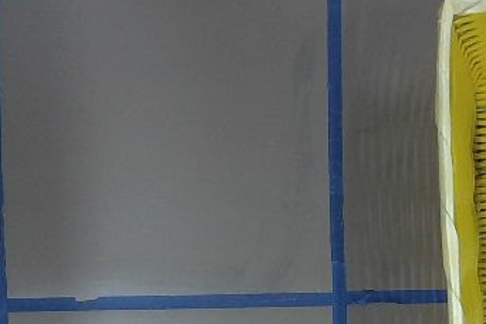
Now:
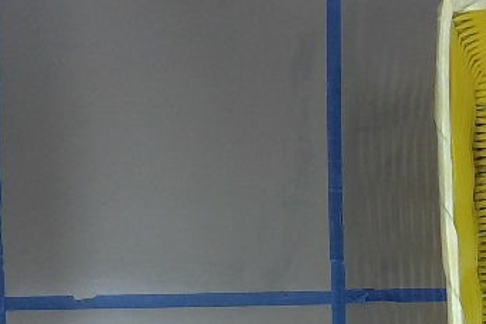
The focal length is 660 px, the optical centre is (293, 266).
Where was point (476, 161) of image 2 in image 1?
[477, 163]
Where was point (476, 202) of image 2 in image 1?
[477, 204]
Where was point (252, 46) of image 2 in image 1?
[253, 48]
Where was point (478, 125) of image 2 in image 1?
[478, 127]
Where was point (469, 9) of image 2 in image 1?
[470, 11]
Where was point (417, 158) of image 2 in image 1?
[417, 160]
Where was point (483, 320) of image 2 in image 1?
[484, 321]
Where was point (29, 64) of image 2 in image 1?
[31, 66]
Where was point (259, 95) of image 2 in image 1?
[260, 98]
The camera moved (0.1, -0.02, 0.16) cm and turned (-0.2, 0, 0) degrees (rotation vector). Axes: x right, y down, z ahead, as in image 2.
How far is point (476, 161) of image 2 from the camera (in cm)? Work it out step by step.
In image 1: (477, 163)
Lens distortion: small
Without the rotation = (477, 163) rotated by (0.2, 0, 0) degrees = (477, 161)
Disparity in x = 477 − 476 = 1 px, too small to triangulate
Estimated depth ≈ 45.3 cm
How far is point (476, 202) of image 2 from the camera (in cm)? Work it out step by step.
In image 1: (477, 204)
Lens distortion: small
Without the rotation = (477, 204) rotated by (0.2, 0, 0) degrees = (477, 202)
Disparity in x = 477 − 476 = 1 px, too small to triangulate
Estimated depth ≈ 45.4 cm
